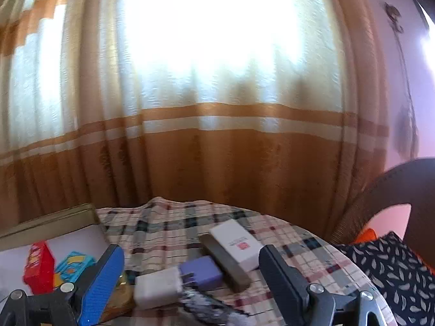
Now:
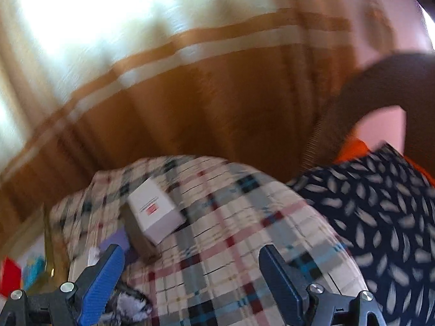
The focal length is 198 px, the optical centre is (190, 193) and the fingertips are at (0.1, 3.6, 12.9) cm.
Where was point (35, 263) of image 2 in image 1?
[86, 262]
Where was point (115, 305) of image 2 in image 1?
[225, 322]
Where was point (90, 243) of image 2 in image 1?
[153, 262]
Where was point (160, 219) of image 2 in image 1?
[253, 256]
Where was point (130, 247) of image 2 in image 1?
[222, 275]
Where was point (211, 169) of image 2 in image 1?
[279, 226]
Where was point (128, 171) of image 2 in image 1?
[190, 206]
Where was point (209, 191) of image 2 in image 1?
[283, 243]
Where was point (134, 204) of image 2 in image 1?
[219, 237]
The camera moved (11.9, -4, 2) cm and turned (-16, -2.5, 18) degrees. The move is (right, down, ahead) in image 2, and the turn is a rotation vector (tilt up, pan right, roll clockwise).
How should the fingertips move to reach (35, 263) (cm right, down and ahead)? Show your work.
Match in image 1: (86, 262)
Lens distortion: too large to triangulate
Estimated depth ≈ 19.2 cm
Right of the camera ≈ -20.6 cm
Down from the camera ≈ 9.3 cm
From the fingertips = (right, down, depth) - fingertips = (-20.6, 9.3, 19.2) - (0.1, 3.6, 12.9) = (-20.7, 5.7, 6.3) cm
Would closing now pinch that exact spot? no
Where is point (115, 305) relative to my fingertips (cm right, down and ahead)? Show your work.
Match in image 1: (225, 322)
Lens distortion: too large to triangulate
Estimated depth ≈ 12.8 cm
Right of the camera ≈ -5.9 cm
Down from the camera ≈ 8.7 cm
From the fingertips = (right, down, depth) - fingertips = (-5.9, 8.7, 12.8) - (0.1, 3.6, 12.9) = (-6.0, 5.1, -0.1) cm
Would closing now pinch that exact spot? no
